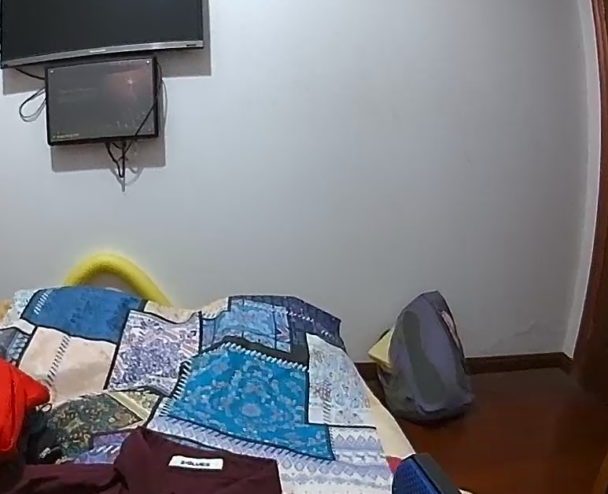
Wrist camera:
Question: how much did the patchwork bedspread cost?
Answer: can't tell from the photo

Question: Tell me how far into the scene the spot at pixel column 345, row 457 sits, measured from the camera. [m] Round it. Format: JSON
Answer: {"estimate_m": 0.64}

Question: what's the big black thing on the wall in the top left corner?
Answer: it looks like a flat screen tv mounted on the wall.

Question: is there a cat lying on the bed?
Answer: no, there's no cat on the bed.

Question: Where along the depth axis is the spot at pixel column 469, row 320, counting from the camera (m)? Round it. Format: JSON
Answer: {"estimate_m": 1.95}

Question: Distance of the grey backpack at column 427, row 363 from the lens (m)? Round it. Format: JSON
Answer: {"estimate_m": 1.64}

